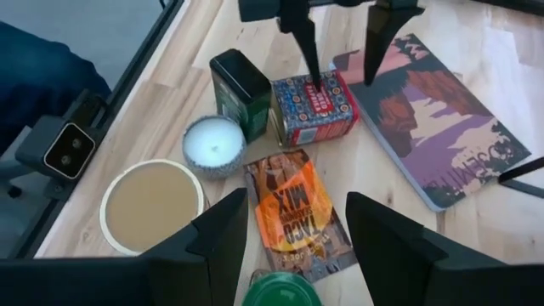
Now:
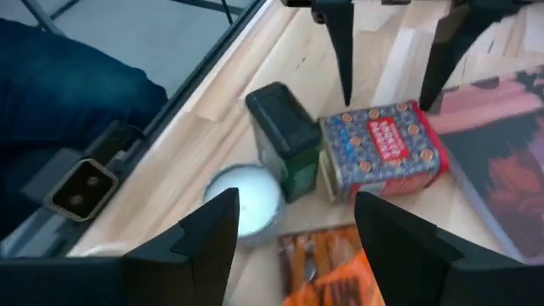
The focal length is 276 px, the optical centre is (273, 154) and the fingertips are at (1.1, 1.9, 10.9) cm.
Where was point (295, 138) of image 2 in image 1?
[252, 89]
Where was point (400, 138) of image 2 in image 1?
[327, 97]
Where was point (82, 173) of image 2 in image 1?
[67, 136]
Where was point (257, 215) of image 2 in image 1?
[228, 151]
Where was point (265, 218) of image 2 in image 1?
[234, 152]
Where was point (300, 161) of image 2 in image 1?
[256, 106]
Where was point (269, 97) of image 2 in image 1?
[228, 60]
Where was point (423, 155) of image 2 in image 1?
[342, 108]
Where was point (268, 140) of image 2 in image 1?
[231, 91]
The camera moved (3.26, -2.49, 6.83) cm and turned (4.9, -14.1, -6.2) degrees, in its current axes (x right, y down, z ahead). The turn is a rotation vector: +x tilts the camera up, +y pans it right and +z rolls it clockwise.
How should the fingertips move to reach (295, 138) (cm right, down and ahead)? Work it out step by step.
In image 1: (252, 89)
Lens distortion: small
With the camera's turn undone = (252, 89) rotated by (-4.9, 14.1, 6.2) degrees = (326, 115)
Disparity in x = 326 - 295 = 31 px
Pixels from centre = 326 - 273 = 53 px
Depth = (focal length * move right - pixels from centre * move ahead) / disparity = (276 * 3.26 - 53 * 6.83) / 31 = (899.76 - 361.99) / 31 = 537.77 / 31 = 17.3 cm
Right of the camera = (x - centre x) * depth / focal length = (295 - 273) * 17.3 / 276 = 1.4 cm
Down from the camera = (y - centre y) * depth / focal length = (138 - 154) * 17.3 / 276 = -1.0 cm
Offset = (right, down, depth) - fingertips = (1.4, -1.0, 17.3) - (1.1, 1.9, 10.9) = (0.3, -2.9, 6.4) cm
Between the fingers? no
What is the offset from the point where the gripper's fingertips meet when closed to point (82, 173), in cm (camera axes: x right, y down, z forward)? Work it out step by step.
In image 1: (67, 136)
Lens distortion: small
With the camera's turn undone = (67, 136) rotated by (-4.9, 14.1, 6.2) degrees = (160, 145)
Disparity in x = 160 - 82 = 78 px
Pixels from centre = 160 - 273 = -113 px
Depth = (focal length * move right - pixels from centre * move ahead) / disparity = (276 * 3.26 - (-113) * 6.83) / 78 = (899.76 - (-771.79)) / 78 = 1671.55 / 78 = 21.4 cm
Right of the camera ~ -15.0 cm
Down from the camera ~ 1.5 cm
Offset = (right, down, depth) - fingertips = (-15.0, 1.5, 21.4) - (1.1, 1.9, 10.9) = (-16.1, -0.4, 10.5) cm
Between the fingers? no
